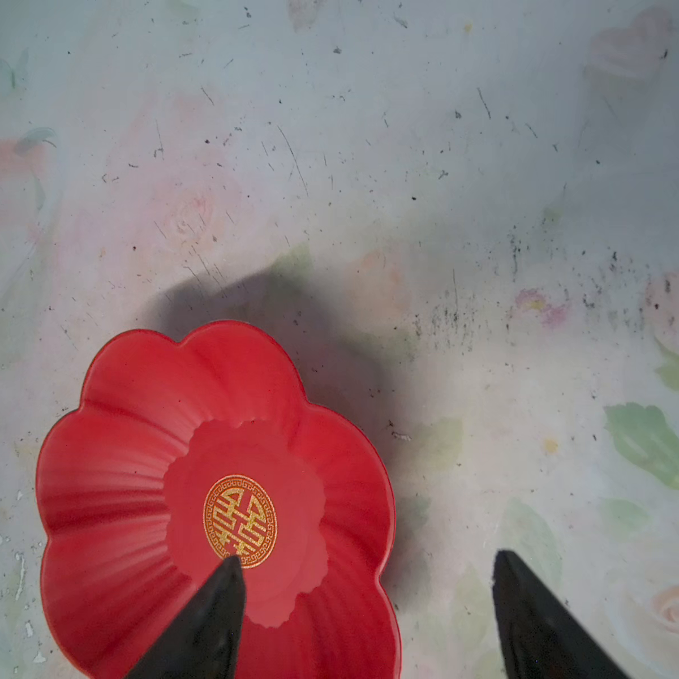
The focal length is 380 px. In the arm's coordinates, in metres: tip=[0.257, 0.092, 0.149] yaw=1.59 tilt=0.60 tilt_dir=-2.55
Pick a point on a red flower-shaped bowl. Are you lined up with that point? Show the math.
Red flower-shaped bowl: at (194, 465)
Going straight down, the gripper lands at: (442, 452)
Offset right in the picture ≈ -0.177 m
Offset up in the picture ≈ -0.020 m
Picture right, in the arm's axes = (cos(yaw), sin(yaw)) = (cos(1.59), sin(1.59)) = (-0.019, 1.000)
Picture up, in the arm's axes = (-sin(yaw), cos(yaw)) = (-1.000, -0.019)
Move = offset right × picture right + offset up × picture up = -0.177 × (-0.019, 1.000) + (-0.020) × (-1.000, -0.019) = (0.023, -0.177) m
New position = tip + move = (0.257, 0.092) + (0.023, -0.177) = (0.280, -0.085) m
Distance to move = √(0.023² + (-0.177)²) = 0.178 m
Lined up (within 0.02 m)? 0.178 ≥ 0.02, so no
